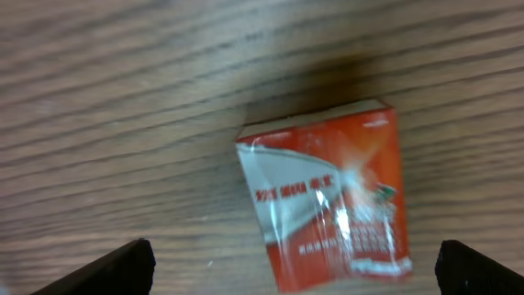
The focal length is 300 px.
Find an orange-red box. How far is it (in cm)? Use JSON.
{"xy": [318, 157], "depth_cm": 12.8}
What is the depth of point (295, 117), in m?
0.151
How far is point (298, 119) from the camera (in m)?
0.141
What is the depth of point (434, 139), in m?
0.156
